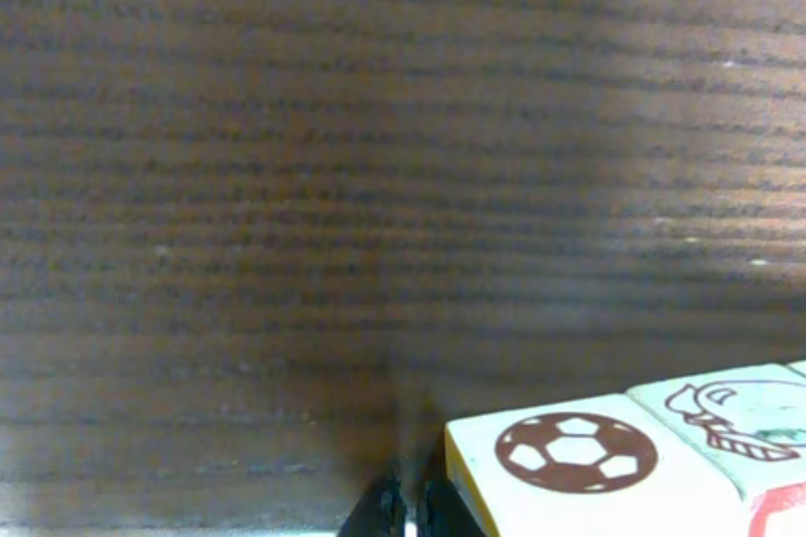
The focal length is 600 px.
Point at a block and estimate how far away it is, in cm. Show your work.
Position in the image: (606, 508)
Edges: (475, 515), (742, 508)
Size in the image = √((742 - 475)² + (515 - 508)²) = 267 px
Physical size ≈ 3.3 cm
Depth = focal length · physical size / size in the image = 600 · 3.3 / 267 = 7.4 cm
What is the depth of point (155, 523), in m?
0.09
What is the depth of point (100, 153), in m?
0.07
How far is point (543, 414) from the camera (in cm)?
9.4
